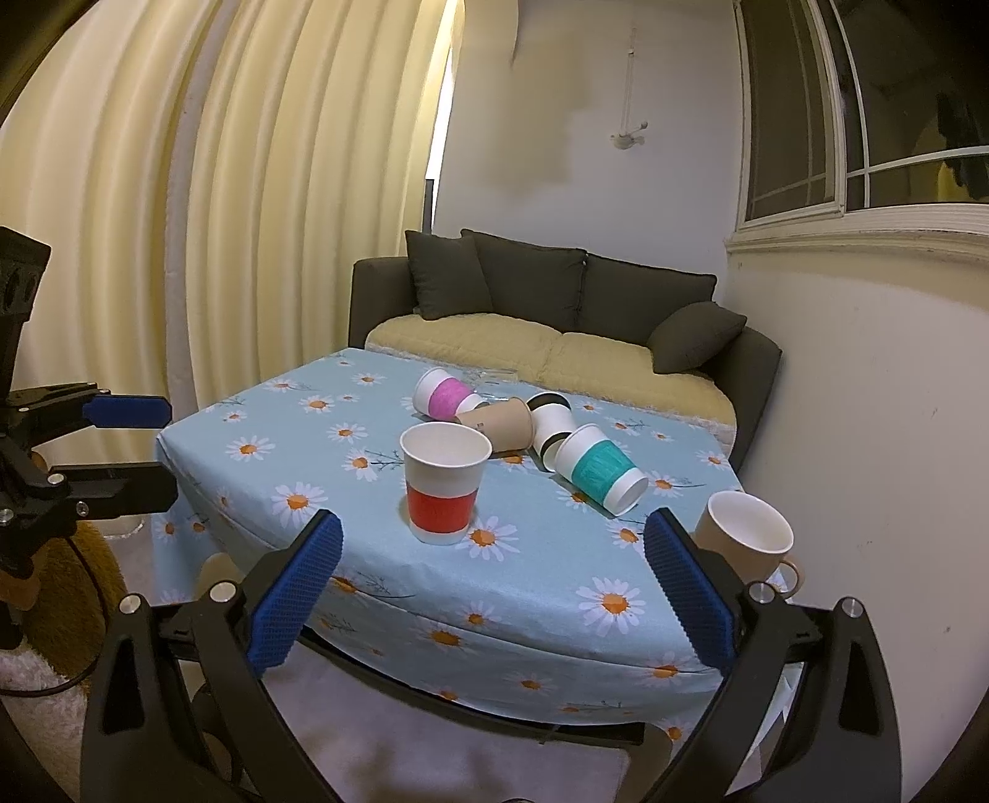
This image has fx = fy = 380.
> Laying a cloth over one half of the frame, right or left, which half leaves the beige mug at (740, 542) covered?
right
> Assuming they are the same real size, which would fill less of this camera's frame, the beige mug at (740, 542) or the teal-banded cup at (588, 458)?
the teal-banded cup
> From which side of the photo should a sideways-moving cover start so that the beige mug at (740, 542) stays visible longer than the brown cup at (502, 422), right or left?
left
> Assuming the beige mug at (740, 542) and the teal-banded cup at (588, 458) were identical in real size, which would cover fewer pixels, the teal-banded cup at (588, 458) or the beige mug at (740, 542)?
the teal-banded cup
